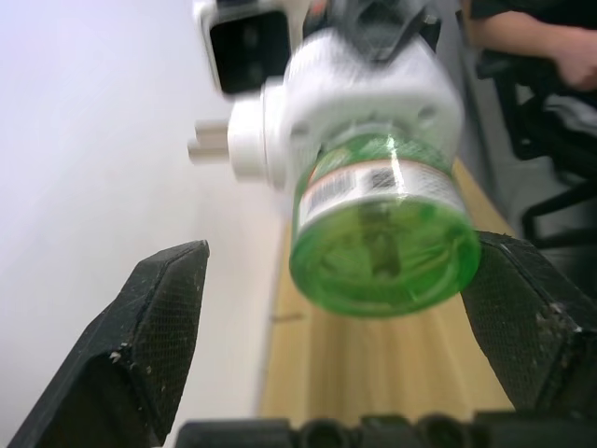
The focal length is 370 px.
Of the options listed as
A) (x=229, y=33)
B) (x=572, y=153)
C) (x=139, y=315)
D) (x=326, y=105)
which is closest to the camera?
(x=139, y=315)

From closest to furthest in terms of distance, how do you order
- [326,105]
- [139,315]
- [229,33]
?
[139,315] < [326,105] < [229,33]

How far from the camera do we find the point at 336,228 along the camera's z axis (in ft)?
0.264

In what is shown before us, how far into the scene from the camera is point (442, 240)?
0.082 meters

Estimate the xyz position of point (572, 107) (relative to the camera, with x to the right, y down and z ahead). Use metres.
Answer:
(0.665, -0.280, 0.882)

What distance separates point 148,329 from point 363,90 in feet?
0.262

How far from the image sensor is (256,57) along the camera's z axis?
0.199m

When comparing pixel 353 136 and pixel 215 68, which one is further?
pixel 215 68

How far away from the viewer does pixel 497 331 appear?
0.077 metres

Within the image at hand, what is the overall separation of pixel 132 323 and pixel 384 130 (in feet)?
0.263

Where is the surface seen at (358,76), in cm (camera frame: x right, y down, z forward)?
(1.7, -4.2, 10.4)

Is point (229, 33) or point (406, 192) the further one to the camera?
point (229, 33)

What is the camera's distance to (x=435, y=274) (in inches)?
3.39

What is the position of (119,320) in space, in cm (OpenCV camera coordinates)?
(-3.2, 1.7, 6.4)

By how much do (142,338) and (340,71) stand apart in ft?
0.284

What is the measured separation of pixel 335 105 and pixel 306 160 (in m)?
0.019

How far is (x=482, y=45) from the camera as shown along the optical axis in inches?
36.36

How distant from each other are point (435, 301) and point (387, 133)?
0.155 feet

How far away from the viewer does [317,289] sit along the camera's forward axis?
0.301ft

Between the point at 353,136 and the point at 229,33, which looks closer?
the point at 353,136

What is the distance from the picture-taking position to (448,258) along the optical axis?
0.084 metres

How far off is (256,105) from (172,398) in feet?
0.296

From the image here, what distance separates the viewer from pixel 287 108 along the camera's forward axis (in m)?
0.110
